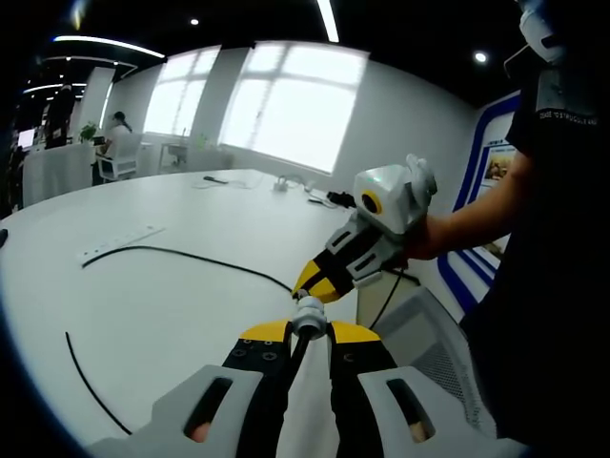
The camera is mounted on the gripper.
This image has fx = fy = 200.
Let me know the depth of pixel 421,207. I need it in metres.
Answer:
The camera is separated from pixel 421,207 by 0.176 m.
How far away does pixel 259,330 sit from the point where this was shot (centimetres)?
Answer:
From the viewpoint of this photo, pixel 259,330 is 9.6 cm away.
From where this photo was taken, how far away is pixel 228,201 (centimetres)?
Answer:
The distance from the camera to pixel 228,201 is 87.9 cm.
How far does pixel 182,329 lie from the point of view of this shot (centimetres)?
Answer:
In this image, the depth of pixel 182,329 is roughly 24.8 cm.
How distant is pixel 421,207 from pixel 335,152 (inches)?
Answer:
Going straight from pixel 335,152 to pixel 421,207 covers 90.1 in.
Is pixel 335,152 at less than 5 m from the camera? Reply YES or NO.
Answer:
YES
